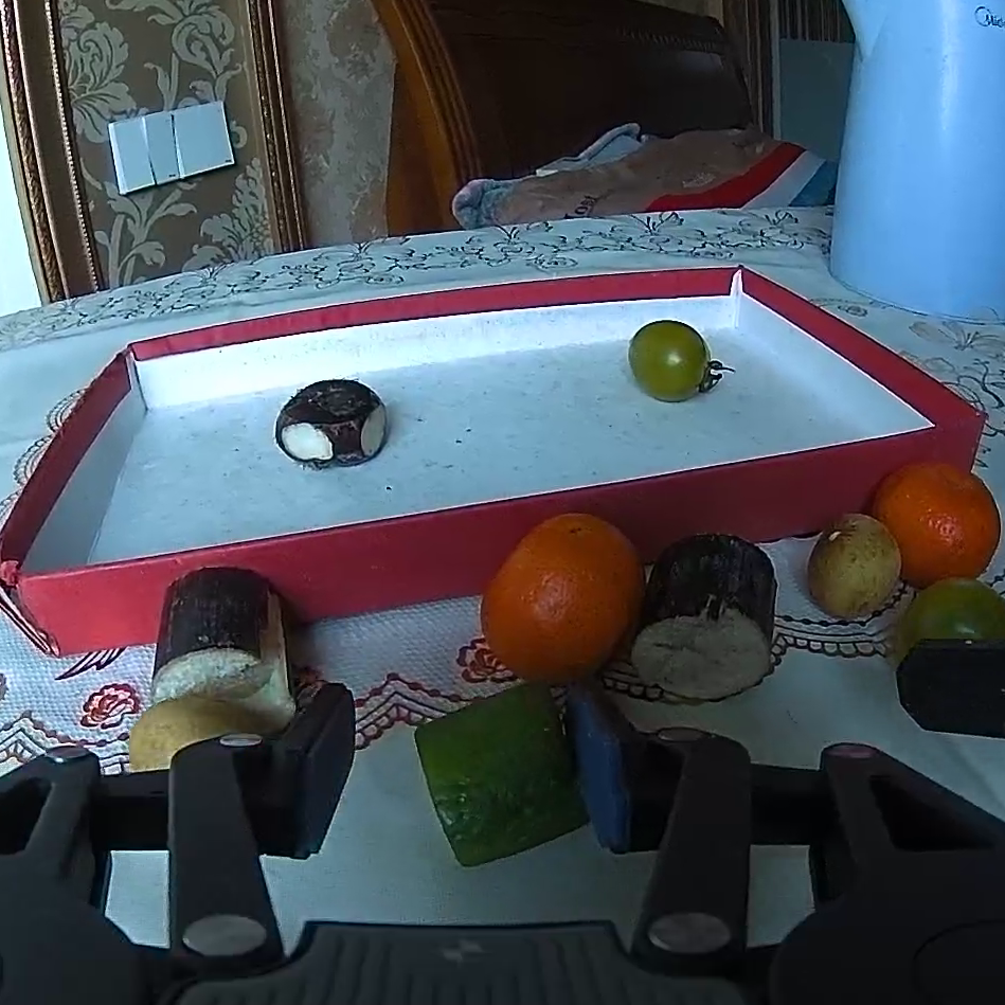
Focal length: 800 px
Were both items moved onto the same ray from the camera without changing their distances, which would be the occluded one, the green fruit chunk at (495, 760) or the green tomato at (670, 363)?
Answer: the green tomato
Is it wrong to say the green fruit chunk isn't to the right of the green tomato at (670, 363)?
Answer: no
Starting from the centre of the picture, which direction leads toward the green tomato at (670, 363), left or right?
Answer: right
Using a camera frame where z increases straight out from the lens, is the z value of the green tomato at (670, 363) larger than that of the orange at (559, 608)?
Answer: yes
